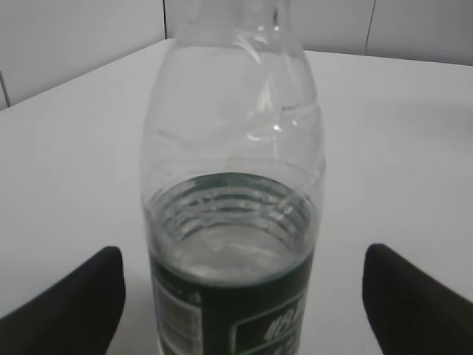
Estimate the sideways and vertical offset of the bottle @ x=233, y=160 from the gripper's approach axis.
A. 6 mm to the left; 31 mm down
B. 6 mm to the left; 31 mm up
A.
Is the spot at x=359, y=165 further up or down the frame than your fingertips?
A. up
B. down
A.
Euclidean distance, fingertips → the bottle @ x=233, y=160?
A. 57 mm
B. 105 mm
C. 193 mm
C.
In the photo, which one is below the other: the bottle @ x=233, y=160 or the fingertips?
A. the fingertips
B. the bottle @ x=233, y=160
A.
